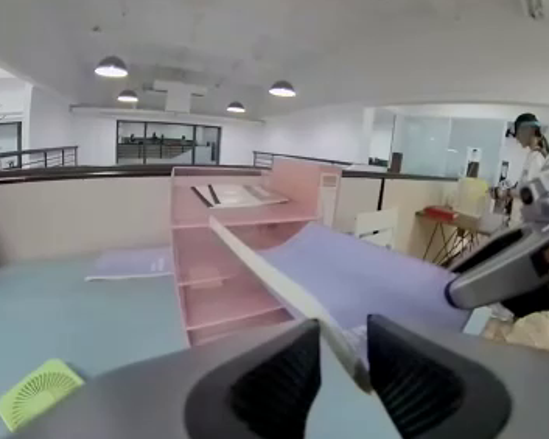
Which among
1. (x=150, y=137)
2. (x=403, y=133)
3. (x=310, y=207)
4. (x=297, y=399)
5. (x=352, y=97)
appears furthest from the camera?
(x=150, y=137)

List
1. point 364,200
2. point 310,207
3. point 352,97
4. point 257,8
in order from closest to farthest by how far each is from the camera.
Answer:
point 310,207 < point 364,200 < point 257,8 < point 352,97

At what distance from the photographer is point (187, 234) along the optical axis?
312mm

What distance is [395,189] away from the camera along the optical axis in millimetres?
1378

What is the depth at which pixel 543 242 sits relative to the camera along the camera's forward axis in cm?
9.5

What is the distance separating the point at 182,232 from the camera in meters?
0.308

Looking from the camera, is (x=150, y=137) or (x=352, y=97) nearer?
(x=352, y=97)

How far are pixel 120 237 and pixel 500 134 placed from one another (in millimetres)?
5565

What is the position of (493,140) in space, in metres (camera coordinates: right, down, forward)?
(4.202, -1.546, 3.126)

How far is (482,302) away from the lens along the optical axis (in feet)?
0.403

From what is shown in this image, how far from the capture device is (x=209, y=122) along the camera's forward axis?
6424mm

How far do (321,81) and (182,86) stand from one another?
358.3 cm

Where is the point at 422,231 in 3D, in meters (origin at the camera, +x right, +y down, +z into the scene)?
(1.227, 0.113, 1.700)

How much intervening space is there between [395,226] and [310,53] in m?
4.788

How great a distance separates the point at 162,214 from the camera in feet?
2.576

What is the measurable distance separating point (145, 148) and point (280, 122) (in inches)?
150.65

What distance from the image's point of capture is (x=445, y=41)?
234.3 centimetres

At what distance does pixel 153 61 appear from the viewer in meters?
4.780

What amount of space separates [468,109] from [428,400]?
518.1cm

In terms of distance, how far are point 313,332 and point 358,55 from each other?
5013 mm

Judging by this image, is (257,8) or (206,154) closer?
(257,8)

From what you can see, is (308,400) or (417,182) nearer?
(308,400)

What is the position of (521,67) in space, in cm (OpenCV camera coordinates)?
(308.0, -201.1, 157.6)
